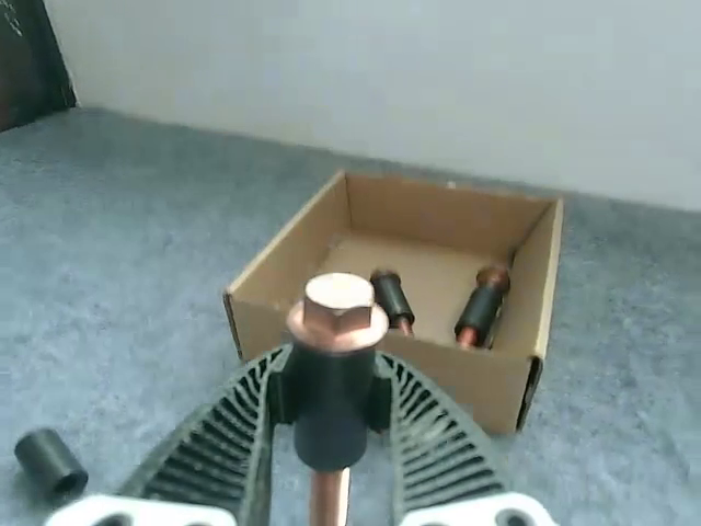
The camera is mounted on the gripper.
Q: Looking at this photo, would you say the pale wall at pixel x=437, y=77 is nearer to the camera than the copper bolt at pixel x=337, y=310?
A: no
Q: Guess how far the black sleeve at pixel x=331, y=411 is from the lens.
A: 10.8 centimetres
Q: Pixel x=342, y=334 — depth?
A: 10.3 centimetres
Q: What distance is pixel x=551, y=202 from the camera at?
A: 31.5 centimetres
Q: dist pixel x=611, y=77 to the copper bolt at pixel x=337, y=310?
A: 36.2 centimetres
